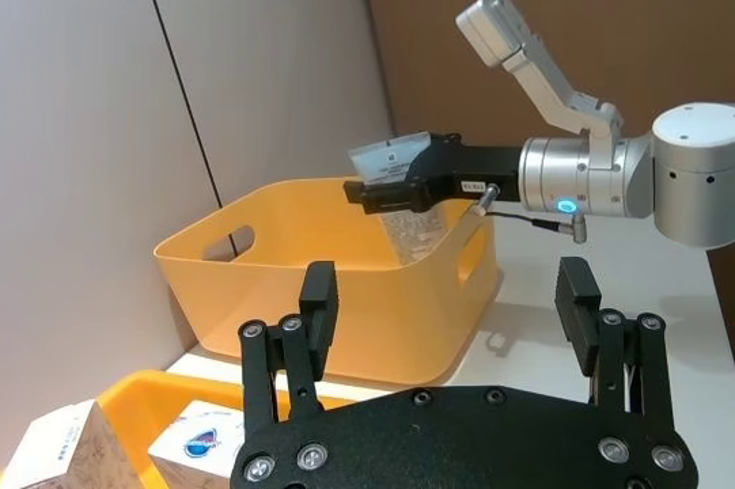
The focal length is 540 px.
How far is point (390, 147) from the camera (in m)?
0.464
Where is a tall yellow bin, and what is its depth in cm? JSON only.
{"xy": [408, 319], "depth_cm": 40.4}
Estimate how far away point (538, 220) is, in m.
0.442
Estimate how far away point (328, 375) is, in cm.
46.5
